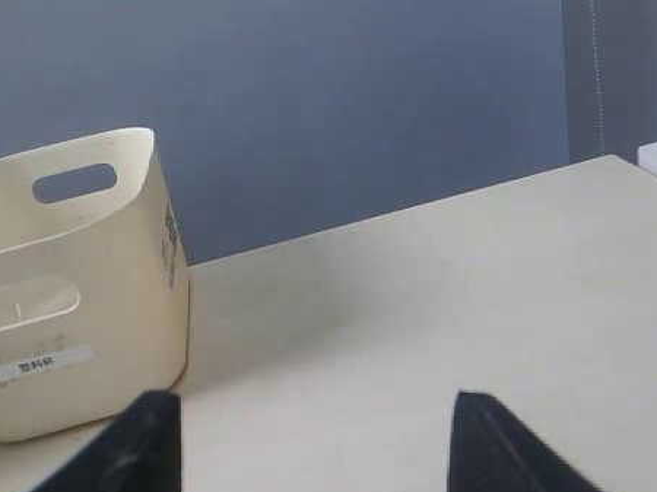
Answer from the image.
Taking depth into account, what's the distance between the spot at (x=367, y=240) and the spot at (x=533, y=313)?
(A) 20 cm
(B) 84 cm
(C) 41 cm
(A)

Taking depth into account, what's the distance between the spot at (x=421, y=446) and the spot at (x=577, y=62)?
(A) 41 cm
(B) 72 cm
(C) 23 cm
(B)

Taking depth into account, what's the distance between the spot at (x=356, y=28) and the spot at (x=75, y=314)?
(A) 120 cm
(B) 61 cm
(B)

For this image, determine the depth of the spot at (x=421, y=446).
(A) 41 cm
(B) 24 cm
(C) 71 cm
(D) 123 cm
(A)

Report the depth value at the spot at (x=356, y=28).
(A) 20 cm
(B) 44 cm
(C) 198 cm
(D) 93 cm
(D)

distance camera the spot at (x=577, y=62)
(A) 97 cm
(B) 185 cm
(A)

